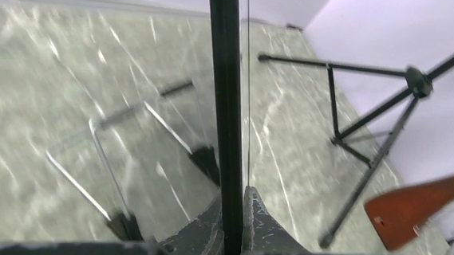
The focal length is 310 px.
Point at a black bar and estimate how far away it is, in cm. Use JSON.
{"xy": [327, 239], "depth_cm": 50.4}
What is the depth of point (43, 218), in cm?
31.3
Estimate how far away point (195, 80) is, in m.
0.544
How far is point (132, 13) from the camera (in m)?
0.537
